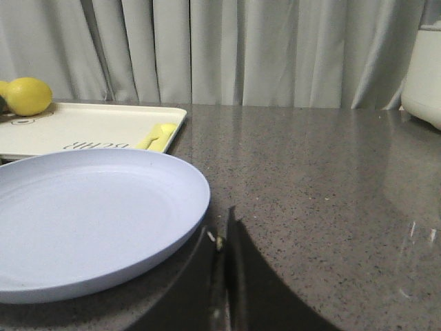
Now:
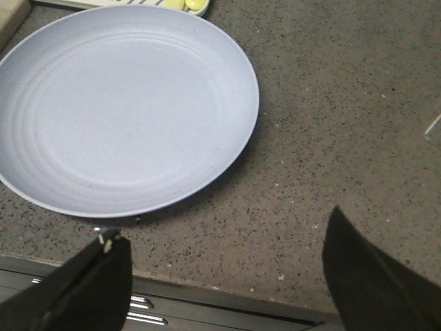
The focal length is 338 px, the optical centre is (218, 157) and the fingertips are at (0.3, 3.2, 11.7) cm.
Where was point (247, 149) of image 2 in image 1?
[196, 237]
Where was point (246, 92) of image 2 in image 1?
[198, 198]
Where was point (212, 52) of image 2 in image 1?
[168, 176]
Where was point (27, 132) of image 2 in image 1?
out of view
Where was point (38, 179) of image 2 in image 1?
out of view
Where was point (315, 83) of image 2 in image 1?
[263, 194]
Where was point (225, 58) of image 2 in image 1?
[179, 177]
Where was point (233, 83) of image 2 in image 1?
[187, 194]
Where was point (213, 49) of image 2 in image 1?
[169, 173]
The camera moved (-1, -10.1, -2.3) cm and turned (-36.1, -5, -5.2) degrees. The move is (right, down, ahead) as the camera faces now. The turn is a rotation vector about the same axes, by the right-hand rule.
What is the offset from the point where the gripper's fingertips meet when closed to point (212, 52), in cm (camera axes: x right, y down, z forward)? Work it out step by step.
In image 1: (168, 176)
Lens distortion: small
Corrected for the turn = (168, 176) rotated by (36.1, 5, 5.2) degrees = (202, -65)
Parallax in y = -65 - 52 = -117 px
Pixels from centre = -65 - 157 = -222 px
Depth = (focal length * move down - pixels from centre * move ahead) / parallax = (338 * (-10.1) - (-222) * (-2.3)) / (-117) = (-3413.8 - 510.6) / (-117) = -3924.4 / (-117) = 33.5 cm
Right of the camera = (x - centre x) * depth / focal length = (212 - 218) * 33.5 / 338 = -0.6 cm
Down from the camera = (y - centre y) * depth / focal length = (52 - 157) * 33.5 / 338 = -10.4 cm
Offset = (right, down, depth) - fingertips = (-0.6, -10.4, 33.5) - (0.3, 3.2, 11.7) = (-0.9, -13.6, 21.8) cm
Would the fingertips close on that exact spot? no
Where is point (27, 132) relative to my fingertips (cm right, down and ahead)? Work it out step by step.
In image 1: out of view, so can't triangulate
Estimated depth ≈ 28.9 cm
Right of the camera ≈ -16.1 cm
Down from the camera ≈ -2.1 cm
Offset = (right, down, depth) - fingertips = (-16.1, -2.1, 28.9) - (0.3, 3.2, 11.7) = (-16.4, -5.3, 17.2) cm
Would the fingertips close on that exact spot? no
